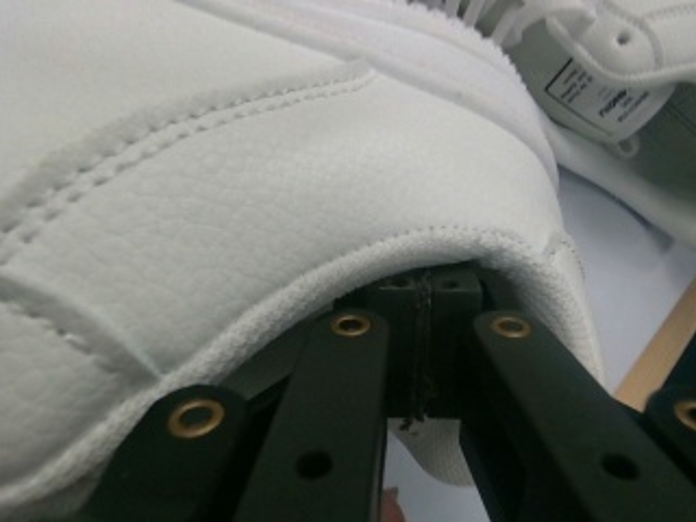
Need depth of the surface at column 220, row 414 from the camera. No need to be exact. 6 centimeters
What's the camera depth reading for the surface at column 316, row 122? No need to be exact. 8 centimeters
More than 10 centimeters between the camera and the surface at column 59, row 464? no
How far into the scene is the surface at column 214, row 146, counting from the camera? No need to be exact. 8 centimeters
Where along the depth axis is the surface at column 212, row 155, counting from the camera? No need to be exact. 8 centimeters
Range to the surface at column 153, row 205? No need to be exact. 7 centimeters
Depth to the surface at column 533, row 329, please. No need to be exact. 8 centimeters
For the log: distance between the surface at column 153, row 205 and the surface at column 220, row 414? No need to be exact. 3 centimeters
